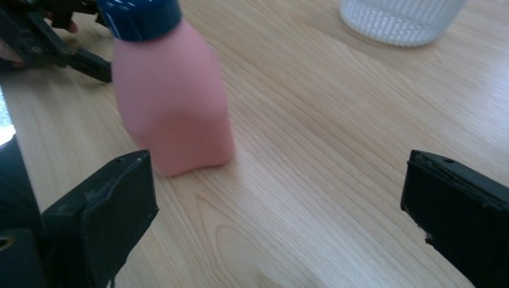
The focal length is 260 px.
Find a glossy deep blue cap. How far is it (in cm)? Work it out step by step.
Pixel: (141, 21)
Endpoints: (105, 20), (180, 20)
Span in pixels = 180 - 105 = 75 px
Physical span ≈ 3.5 cm
Depth = focal length * physical span / span in pixels = 260 * 3.5 / 75 = 12.1 cm
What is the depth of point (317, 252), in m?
0.174
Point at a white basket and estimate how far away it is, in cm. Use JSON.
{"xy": [401, 22], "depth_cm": 27.5}
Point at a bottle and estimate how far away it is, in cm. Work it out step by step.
Pixel: (171, 95)
Endpoints: (116, 92), (220, 69)
Span in pixels = sqrt((220 - 116)^2 + (92 - 69)^2) = 107 px
Physical span ≈ 6.1 cm
Depth = focal length * physical span / span in pixels = 260 * 6.1 / 107 = 14.8 cm
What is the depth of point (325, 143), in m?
0.224
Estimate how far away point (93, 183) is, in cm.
6.7
